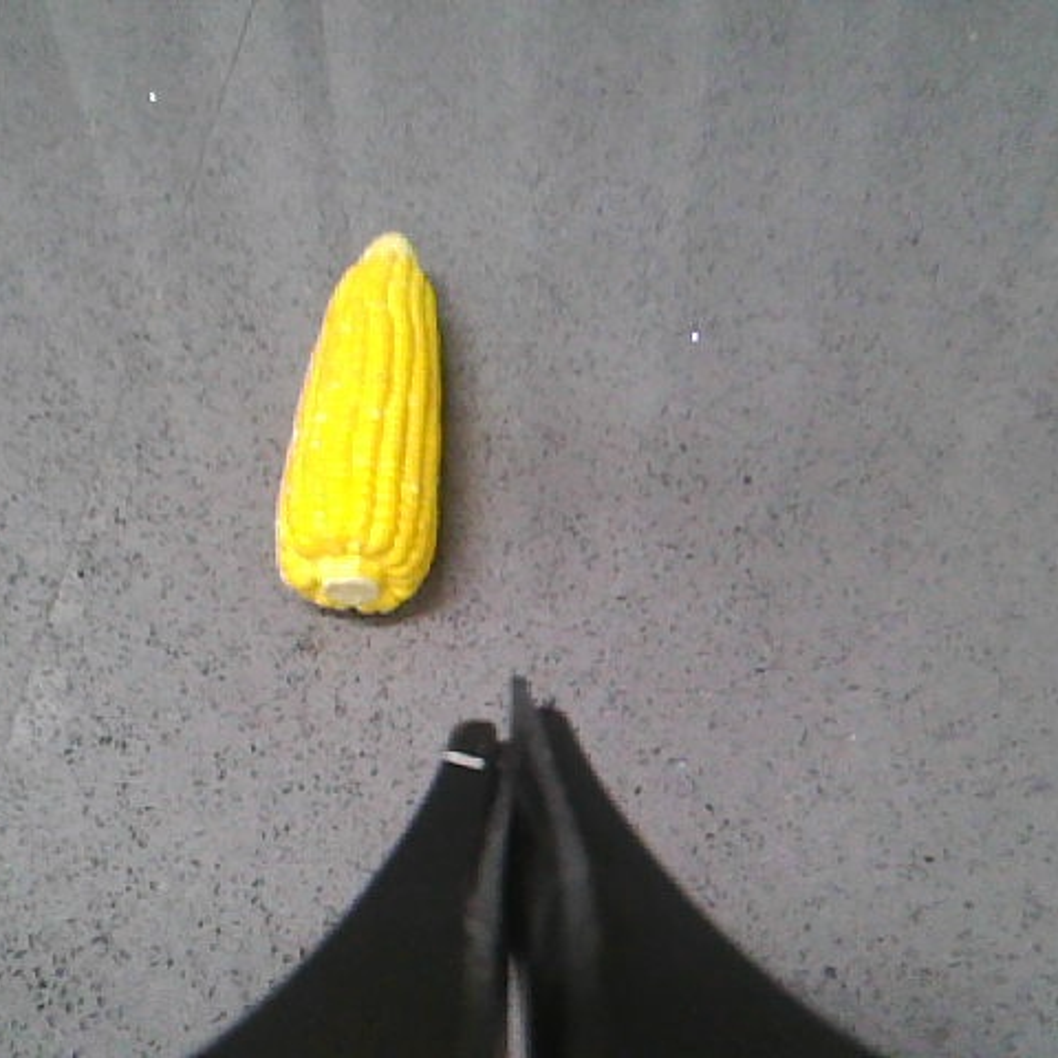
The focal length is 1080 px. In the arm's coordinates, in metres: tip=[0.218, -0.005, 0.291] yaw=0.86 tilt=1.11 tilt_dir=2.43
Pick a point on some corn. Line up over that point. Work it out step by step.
Corn: pixel (358, 497)
Going straight down, the gripper lands: below the image
Error right in the image ≈ -0.050 m
Error up in the image ≈ 0.175 m
Image right, in the arm's axes = (cos(yaw), sin(yaw)) = (cos(0.86), sin(0.86)) = (0.652, 0.758)
Image up, in the arm's axes = (-sin(yaw), cos(yaw)) = (-0.758, 0.652)
Move = error right · image right + error up · image up = -0.050 · (0.652, 0.758) + 0.175 · (-0.758, 0.652) = (-0.165, 0.076) m
Target = tip + move = (0.218, -0.005) + (-0.165, 0.076) = (0.053, 0.071) m
Distance to move = √((-0.165)² + 0.076²) = 0.182 m
Lined up before the move (within 0.02 m)? 0.182 ≥ 0.02, so no
